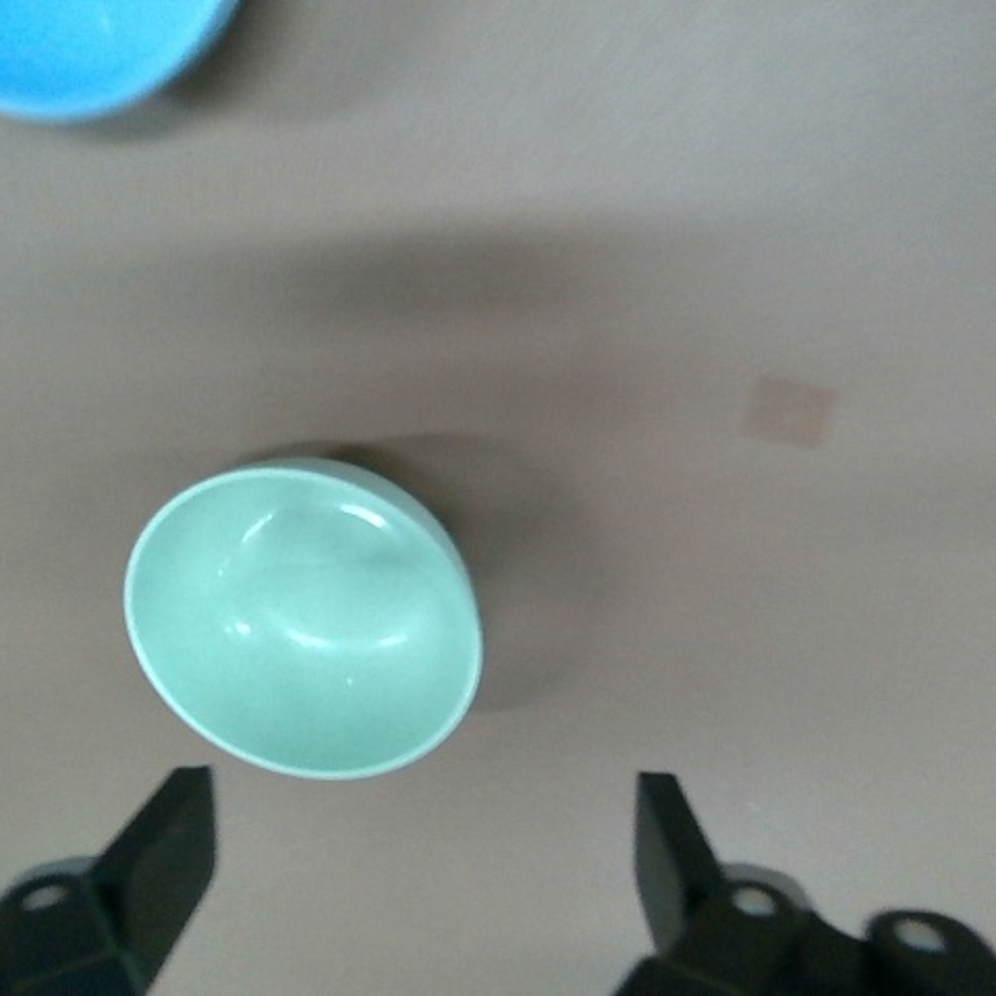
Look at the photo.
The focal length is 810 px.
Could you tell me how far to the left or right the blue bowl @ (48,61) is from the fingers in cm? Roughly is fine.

left 13 cm

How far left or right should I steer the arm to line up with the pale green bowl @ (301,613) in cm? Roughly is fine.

left 6 cm

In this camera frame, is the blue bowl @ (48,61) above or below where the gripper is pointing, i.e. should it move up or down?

up

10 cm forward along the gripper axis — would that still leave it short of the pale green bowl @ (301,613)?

yep

